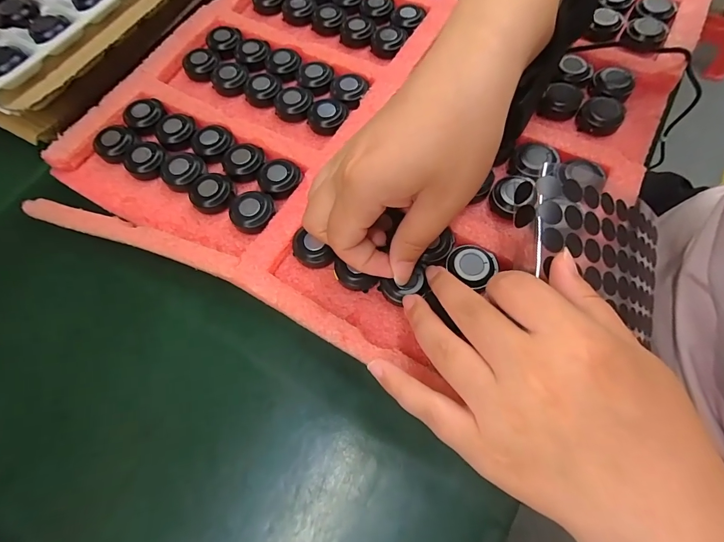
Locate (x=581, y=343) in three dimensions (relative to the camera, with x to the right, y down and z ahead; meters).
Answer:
(0.085, 0.028, 0.147)

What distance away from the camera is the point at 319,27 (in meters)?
0.33

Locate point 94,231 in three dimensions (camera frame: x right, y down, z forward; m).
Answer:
(-0.184, -0.027, 0.255)

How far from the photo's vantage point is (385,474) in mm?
212

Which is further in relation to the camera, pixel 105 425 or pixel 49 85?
pixel 49 85

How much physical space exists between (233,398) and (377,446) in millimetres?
91

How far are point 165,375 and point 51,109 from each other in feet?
0.82

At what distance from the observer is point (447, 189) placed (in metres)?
0.18

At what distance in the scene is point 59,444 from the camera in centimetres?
21.6

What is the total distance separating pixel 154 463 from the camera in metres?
0.21

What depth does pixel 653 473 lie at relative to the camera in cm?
13.7

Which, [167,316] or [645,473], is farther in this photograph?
[167,316]

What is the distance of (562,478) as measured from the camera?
5.77 inches

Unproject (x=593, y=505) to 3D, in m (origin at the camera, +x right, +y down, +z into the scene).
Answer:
(0.088, 0.090, 0.144)

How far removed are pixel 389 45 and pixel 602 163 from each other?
0.623ft

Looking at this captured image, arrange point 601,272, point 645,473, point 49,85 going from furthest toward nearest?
point 49,85
point 601,272
point 645,473

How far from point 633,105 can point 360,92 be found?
0.21 meters

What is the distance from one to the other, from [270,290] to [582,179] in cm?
21.6

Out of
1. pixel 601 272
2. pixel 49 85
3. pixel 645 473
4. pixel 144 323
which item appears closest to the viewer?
pixel 645 473

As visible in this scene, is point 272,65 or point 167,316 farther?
point 272,65

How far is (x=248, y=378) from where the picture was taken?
0.762 feet

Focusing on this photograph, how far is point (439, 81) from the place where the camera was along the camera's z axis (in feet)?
0.55

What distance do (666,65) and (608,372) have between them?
0.28 m
